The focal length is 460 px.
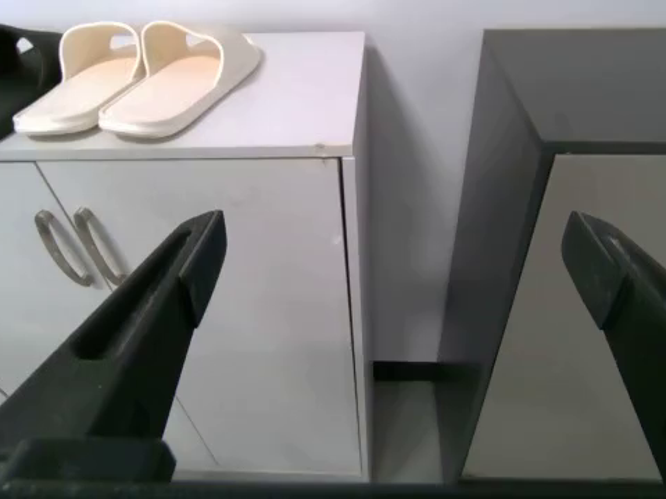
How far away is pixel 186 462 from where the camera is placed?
83.1 cm

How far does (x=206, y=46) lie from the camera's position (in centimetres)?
48.3

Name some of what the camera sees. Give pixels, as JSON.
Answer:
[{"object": "cream slippers", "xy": [132, 76]}]

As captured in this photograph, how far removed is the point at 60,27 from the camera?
54.9 cm

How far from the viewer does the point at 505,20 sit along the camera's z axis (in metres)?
0.51

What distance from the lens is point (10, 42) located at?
488 millimetres

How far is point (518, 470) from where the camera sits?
2.353ft

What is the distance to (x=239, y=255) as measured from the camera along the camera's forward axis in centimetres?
44.2

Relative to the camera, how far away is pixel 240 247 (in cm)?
43.4
